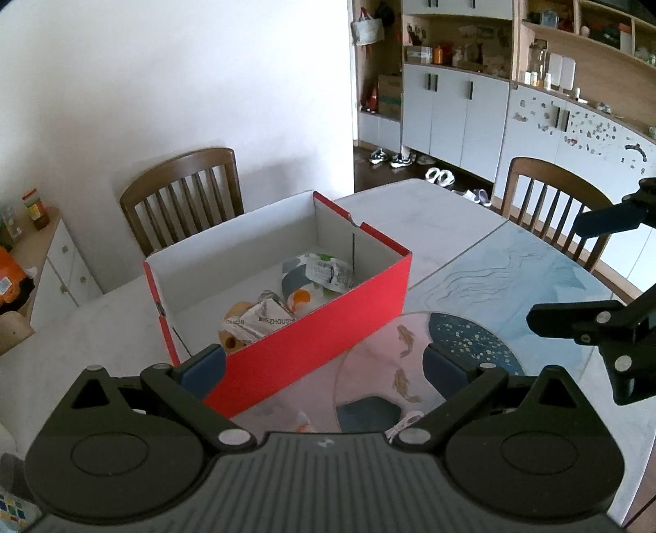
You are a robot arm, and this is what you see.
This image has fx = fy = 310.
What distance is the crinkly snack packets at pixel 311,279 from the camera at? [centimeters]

37.5 cm.

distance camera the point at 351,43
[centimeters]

239.6 cm.

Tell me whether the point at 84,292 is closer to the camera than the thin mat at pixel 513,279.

No.

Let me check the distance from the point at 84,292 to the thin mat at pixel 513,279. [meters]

1.175 m.

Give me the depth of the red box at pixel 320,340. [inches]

12.6 in.

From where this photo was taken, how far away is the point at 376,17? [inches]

87.6 in.

